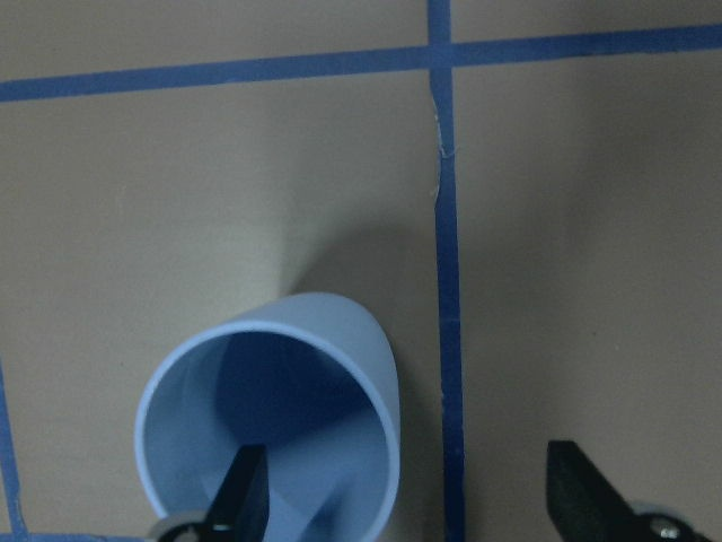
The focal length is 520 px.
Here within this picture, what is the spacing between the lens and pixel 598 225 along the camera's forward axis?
0.227m

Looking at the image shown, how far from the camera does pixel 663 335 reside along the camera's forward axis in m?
0.231

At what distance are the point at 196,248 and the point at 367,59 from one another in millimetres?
117

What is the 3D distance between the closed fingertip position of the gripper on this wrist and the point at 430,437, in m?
0.095

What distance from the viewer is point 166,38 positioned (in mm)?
237

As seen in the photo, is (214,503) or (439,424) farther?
(439,424)

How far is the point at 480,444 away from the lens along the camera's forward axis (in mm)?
248

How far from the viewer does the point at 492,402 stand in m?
0.244

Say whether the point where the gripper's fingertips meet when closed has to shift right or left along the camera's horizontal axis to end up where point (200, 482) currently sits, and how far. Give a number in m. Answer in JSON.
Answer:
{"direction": "left", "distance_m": 0.068}

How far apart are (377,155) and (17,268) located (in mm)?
190

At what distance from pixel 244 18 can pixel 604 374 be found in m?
0.227

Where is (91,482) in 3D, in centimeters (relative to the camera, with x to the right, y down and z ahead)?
(-14.4, 11.1, 27.6)

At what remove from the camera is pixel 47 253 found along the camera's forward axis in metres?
0.260

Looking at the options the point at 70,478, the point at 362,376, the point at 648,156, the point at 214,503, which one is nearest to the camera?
the point at 214,503

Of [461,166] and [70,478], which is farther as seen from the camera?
[70,478]

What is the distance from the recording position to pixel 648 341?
23.2 cm

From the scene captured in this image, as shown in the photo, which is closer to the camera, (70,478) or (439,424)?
(439,424)

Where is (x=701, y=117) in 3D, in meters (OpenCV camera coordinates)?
(0.140, -0.064, 0.217)

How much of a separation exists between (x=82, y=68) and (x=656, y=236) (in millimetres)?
270

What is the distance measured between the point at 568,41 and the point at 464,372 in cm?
15.0

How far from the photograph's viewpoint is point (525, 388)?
0.793 ft

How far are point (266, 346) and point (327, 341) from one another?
0.287 feet

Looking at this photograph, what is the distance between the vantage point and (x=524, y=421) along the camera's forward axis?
0.244 m

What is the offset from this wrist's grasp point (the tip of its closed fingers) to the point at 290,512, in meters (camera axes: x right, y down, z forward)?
(-0.039, 0.029, 0.030)

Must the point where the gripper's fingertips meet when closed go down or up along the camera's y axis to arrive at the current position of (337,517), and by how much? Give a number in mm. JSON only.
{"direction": "down", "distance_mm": 27}

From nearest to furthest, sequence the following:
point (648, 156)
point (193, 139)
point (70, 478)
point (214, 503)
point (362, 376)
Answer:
point (214, 503)
point (362, 376)
point (648, 156)
point (193, 139)
point (70, 478)

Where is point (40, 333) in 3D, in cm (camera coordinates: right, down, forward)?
(-16.6, 3.1, 26.7)
